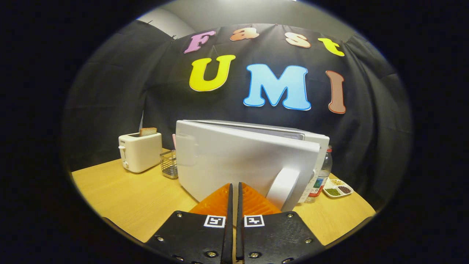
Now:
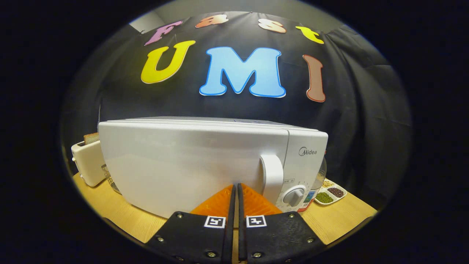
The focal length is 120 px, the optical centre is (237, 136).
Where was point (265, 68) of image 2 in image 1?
[295, 85]
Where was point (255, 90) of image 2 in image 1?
[287, 103]
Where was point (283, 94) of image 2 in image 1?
[309, 108]
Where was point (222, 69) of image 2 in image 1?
[261, 85]
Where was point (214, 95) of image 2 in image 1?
[255, 106]
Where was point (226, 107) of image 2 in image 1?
[265, 116]
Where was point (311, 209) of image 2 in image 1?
[321, 198]
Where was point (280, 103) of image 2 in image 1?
[307, 115]
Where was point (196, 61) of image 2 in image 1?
[238, 75]
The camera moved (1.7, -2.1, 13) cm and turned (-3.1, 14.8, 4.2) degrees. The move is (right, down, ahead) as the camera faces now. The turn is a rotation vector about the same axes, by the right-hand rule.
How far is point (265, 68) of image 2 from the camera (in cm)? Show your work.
In image 1: (295, 85)
Lens distortion: too large to triangulate
Depth ≈ 40.8 cm
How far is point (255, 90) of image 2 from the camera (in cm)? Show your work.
In image 1: (287, 103)
Lens distortion: too large to triangulate
Depth ≈ 42.7 cm
